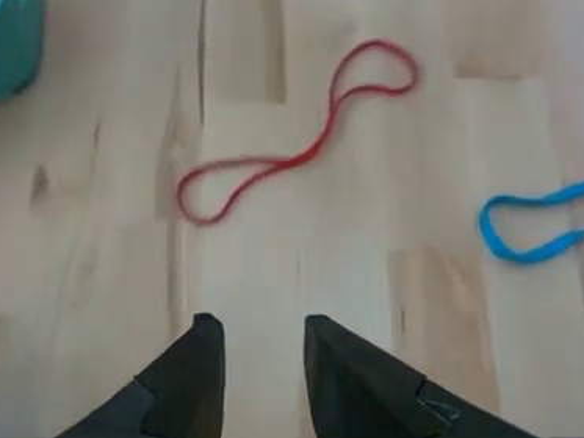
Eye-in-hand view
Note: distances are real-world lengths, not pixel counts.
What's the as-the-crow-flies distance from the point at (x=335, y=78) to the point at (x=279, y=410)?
17.0 cm
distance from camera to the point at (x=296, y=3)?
29.1 cm
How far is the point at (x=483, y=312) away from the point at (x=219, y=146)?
14.7 cm
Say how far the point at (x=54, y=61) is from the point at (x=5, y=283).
12.6 cm
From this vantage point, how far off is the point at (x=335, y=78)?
27.6 cm
